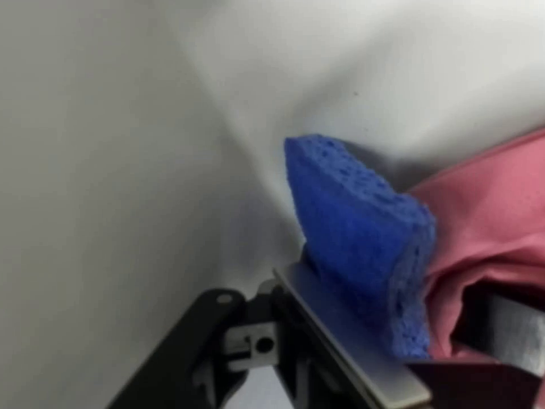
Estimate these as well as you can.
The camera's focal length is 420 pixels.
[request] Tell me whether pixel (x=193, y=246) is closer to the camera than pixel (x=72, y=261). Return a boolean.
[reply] False
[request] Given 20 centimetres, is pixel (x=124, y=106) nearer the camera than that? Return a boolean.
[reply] True
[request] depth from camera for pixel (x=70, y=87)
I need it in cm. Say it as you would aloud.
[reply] Twelve centimetres.
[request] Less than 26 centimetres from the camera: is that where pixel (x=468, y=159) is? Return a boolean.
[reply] True
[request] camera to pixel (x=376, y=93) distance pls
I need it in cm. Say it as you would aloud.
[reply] Twelve centimetres.
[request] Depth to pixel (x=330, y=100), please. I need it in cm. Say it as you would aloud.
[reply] Thirteen centimetres.
